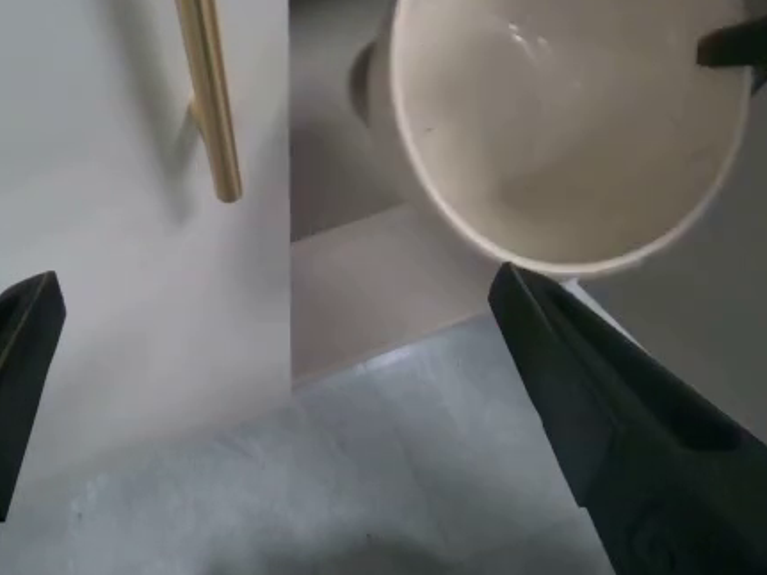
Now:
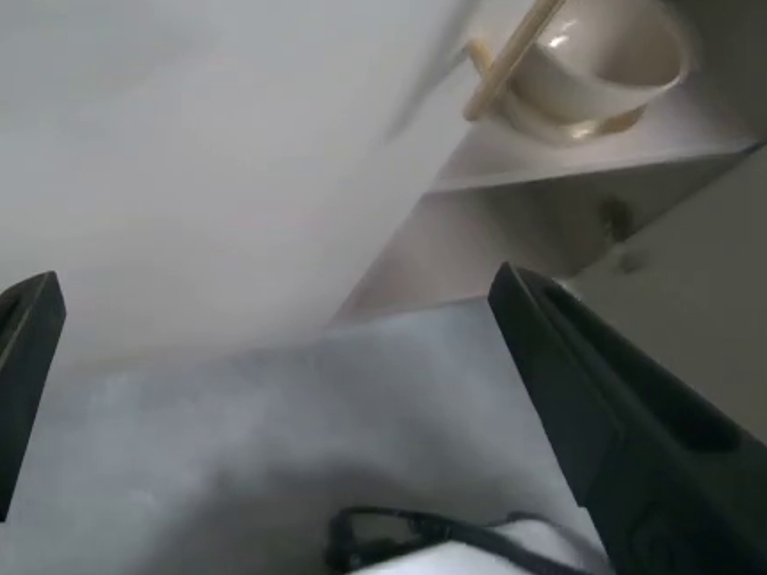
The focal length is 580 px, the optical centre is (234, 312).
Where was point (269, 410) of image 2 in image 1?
[261, 487]
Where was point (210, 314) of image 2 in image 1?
[132, 416]
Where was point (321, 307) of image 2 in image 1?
[269, 379]
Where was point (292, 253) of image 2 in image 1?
[177, 347]
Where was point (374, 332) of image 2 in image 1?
[371, 377]
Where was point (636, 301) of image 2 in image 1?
[664, 299]
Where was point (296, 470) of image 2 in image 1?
[299, 553]
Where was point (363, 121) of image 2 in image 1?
[132, 218]
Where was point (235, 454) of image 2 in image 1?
[228, 544]
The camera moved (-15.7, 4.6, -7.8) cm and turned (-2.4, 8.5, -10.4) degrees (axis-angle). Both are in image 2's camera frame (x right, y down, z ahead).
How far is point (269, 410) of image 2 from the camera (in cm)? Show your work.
In image 1: (261, 487)
Lens distortion: small
Corrected for the turn = (261, 487) rotated by (2.4, -8.5, 10.4) degrees = (146, 456)
Disparity in x = 146 - 269 = -123 px
Pixels from centre = 146 - 234 = -88 px
Depth = (focal length * move right - pixels from centre * move ahead) / disparity = (580 * (-15.7) - (-88) * (-7.8)) / (-123) = (-9106 - 686.4) / (-123) = -9792.4 / (-123) = 79.6 cm
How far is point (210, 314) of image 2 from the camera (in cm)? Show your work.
In image 1: (132, 416)
Lens distortion: small
Corrected for the turn = (132, 416) rotated by (2.4, -8.5, 10.4) degrees = (26, 366)
Disparity in x = 26 - 210 = -184 px
Pixels from centre = 26 - 234 = -208 px
Depth = (focal length * move right - pixels from centre * move ahead) / disparity = (580 * (-15.7) - (-208) * (-7.8)) / (-184) = (-9106 - 1622.4) / (-184) = -10728.4 / (-184) = 58.3 cm
